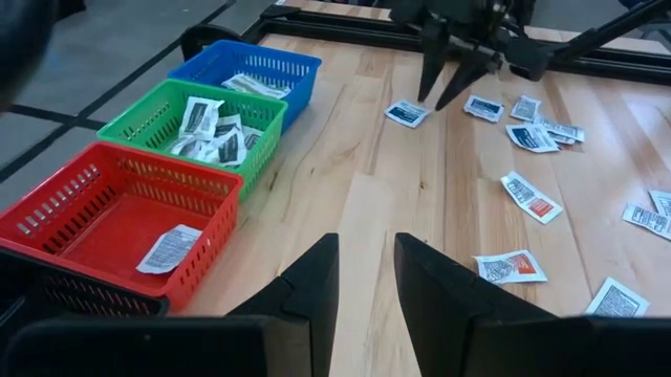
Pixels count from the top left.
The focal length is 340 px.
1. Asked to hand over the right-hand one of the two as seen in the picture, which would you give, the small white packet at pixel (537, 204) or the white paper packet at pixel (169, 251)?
the small white packet
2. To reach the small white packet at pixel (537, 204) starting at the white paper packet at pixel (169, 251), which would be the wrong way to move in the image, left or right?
left
